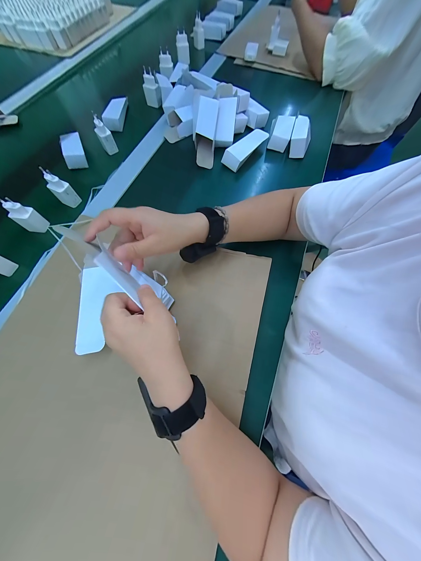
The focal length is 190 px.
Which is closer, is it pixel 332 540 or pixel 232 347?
pixel 332 540

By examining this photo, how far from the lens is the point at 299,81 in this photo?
2.064 ft

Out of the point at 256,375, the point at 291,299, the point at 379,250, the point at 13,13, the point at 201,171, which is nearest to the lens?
the point at 379,250

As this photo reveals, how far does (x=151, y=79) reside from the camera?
20.66 inches

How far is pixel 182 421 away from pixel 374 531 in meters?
0.141

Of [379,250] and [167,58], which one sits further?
[167,58]

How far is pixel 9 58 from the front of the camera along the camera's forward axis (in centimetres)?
74.6

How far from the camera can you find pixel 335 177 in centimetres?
86.3

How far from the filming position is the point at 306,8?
63.3cm

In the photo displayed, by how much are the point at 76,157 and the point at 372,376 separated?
63.7 cm

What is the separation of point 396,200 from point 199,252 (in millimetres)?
237

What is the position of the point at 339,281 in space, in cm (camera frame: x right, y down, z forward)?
(13.8, 0.1, 20.5)

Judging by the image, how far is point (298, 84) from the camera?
2.087ft

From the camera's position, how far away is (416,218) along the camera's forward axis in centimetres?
16.1

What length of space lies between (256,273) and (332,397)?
0.217 m

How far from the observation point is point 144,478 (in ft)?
1.099

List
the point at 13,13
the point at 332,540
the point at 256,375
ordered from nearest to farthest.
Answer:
the point at 332,540, the point at 256,375, the point at 13,13

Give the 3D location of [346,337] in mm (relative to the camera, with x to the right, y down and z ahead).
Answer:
(123, 52, 173)

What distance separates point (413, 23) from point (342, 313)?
80.9cm

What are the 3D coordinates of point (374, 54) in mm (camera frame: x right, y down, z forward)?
(426, -589, 500)

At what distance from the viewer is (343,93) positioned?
23.20 inches

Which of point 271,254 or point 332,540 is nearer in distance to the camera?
point 332,540

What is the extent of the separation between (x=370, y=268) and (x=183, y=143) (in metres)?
0.514
